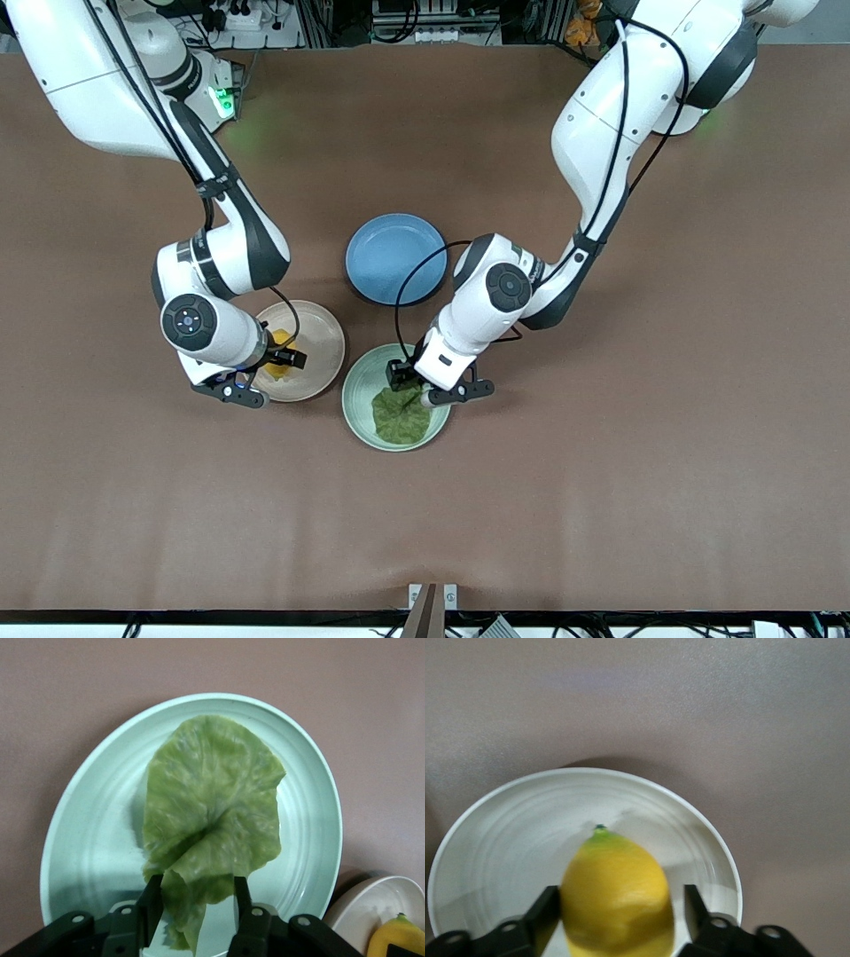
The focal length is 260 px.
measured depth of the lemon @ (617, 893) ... 124 mm.
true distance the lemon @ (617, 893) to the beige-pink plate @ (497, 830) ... 94 mm.
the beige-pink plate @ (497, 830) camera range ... 165 mm.
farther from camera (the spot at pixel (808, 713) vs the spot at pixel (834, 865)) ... The spot at pixel (834, 865).
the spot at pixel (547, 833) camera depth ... 172 mm.
